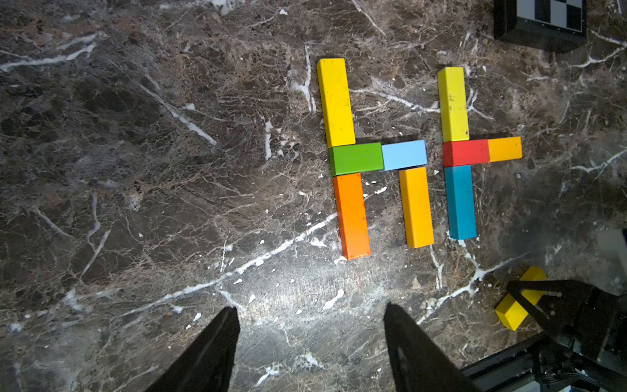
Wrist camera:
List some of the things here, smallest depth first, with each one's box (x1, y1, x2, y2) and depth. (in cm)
green block: [329, 143, 384, 176], 24.6 cm
orange block: [333, 173, 371, 260], 24.6 cm
light blue block: [382, 140, 427, 171], 26.3 cm
light blue block: [444, 165, 477, 240], 28.5 cm
red block: [443, 139, 490, 167], 29.0 cm
black box: [494, 0, 587, 53], 30.9 cm

